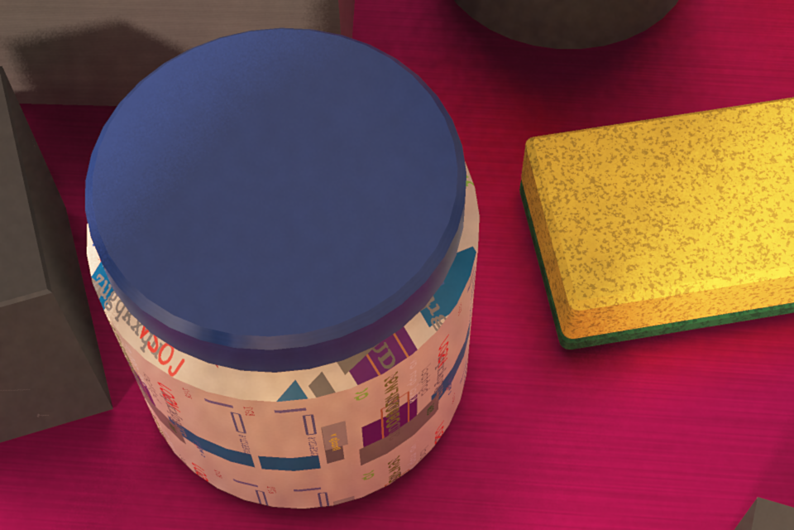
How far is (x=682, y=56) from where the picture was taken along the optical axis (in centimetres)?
41.0

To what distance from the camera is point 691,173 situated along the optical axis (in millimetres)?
356

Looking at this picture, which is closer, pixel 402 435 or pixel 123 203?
pixel 123 203

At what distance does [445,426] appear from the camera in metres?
0.340

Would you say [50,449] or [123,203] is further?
[50,449]

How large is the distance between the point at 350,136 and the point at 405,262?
3.4 centimetres

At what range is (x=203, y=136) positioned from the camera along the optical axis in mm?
280

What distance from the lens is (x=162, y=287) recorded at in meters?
0.262

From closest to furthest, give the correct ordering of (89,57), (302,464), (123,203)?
1. (123,203)
2. (302,464)
3. (89,57)

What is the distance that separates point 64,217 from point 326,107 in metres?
0.122

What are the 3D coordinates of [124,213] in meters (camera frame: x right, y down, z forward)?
(-0.058, -0.011, 0.270)

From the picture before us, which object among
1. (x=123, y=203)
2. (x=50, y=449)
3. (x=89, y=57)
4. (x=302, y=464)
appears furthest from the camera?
(x=89, y=57)

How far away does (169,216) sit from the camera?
0.885 ft

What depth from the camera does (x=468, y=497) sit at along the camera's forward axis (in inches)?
13.37

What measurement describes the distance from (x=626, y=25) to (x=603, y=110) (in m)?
0.030

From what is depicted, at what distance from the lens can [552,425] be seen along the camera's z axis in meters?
0.349

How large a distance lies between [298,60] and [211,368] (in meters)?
0.073

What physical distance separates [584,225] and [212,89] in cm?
11.5

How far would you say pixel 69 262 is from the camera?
0.348 metres

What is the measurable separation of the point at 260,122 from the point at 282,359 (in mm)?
55

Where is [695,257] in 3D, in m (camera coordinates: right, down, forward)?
(0.080, -0.002, 0.343)

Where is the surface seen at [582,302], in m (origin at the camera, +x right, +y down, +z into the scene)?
(0.049, 0.010, 0.338)
